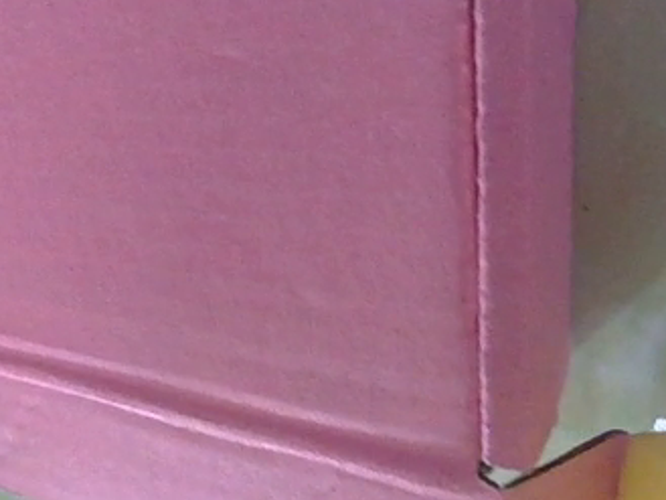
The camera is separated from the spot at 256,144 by 9.1 centimetres.
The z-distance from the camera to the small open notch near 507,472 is 9.2 centimetres.
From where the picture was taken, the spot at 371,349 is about 9.2 centimetres away.
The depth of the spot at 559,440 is 11.8 centimetres.
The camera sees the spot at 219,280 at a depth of 10.0 centimetres.
